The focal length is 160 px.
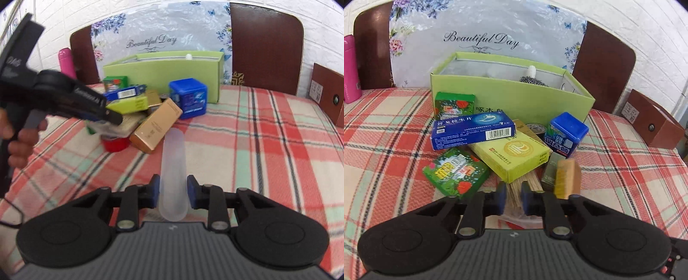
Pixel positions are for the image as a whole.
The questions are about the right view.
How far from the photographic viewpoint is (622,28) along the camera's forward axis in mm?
287

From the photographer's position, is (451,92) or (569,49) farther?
(569,49)

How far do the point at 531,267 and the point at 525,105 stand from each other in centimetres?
23.6

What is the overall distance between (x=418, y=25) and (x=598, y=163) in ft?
1.618

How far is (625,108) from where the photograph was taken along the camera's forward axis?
0.458 m

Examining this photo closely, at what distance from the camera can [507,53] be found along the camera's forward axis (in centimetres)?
32.8

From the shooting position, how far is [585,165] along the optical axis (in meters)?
0.262

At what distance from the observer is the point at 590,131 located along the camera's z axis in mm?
340

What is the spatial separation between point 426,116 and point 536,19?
0.311 meters

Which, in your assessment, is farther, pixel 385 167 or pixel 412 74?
pixel 412 74

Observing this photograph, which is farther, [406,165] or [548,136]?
[548,136]

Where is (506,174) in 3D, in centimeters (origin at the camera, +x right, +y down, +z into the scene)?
(-0.8, 3.0, 16.5)

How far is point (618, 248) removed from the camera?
1.62 inches

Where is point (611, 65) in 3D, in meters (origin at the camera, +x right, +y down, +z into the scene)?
(0.280, -0.231, 0.354)

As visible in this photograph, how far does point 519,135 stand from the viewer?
0.212 meters

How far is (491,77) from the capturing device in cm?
35.8

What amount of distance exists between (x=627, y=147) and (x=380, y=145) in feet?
1.738
